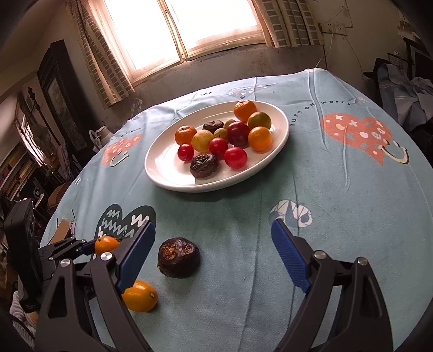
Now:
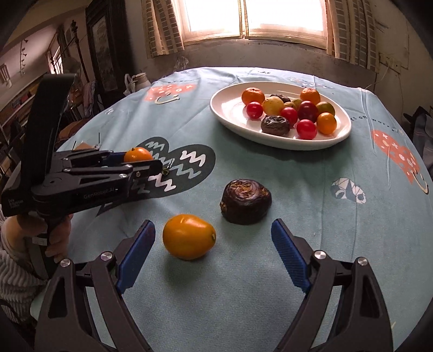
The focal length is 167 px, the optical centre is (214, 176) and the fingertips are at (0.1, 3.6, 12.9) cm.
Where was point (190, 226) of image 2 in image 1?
[132, 290]
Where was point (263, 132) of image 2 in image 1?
[193, 177]
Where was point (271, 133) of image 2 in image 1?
[198, 176]
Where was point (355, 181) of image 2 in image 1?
[297, 199]
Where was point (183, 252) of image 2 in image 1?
[136, 308]
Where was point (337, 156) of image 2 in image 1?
[276, 174]
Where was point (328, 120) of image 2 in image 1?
[259, 135]
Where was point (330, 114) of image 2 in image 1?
[260, 128]
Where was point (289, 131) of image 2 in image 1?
[217, 167]
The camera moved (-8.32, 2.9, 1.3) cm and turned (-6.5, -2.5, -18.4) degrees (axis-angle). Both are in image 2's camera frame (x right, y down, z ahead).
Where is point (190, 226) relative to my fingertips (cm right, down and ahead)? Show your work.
Same point in image 1: (132, 290)
Lens distortion: too large to triangulate
Estimated depth ≈ 11.8 cm
Right of the camera = (x - centre x) · depth / focal length = (190 - 214) · 11.8 / 167 = -1.7 cm
Down from the camera = (y - centre y) · depth / focal length = (226 - 176) · 11.8 / 167 = 3.5 cm
From the fingertips = (right, down, depth) - fingertips = (-1.7, 3.5, 11.8) - (0.1, 3.6, 12.9) = (-1.8, -0.1, -1.1) cm
Would the fingertips close on that exact spot? yes
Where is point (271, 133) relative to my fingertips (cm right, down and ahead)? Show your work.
Same point in image 1: (198, 176)
Lens distortion: small
Without the rotation = (198, 176) rotated by (6.5, 2.5, 18.4) degrees = (209, 153)
Parallax in x = 209 - 271 = -62 px
Pixels from centre = 209 - 214 = -5 px
Depth = (focal length · move right - pixels from centre · move ahead) / parallax = (167 · (-8.32) - (-5) · 1.3) / (-62) = (-1389.44 - (-6.5)) / (-62) = -1382.94 / (-62) = 22.3 cm
Right of the camera ≈ 8.2 cm
Down from the camera ≈ -6.3 cm
From the fingertips = (right, down, depth) - fingertips = (8.2, -6.3, 22.3) - (0.1, 3.6, 12.9) = (8.1, -9.9, 9.4) cm
Would the fingertips close on that exact spot? no
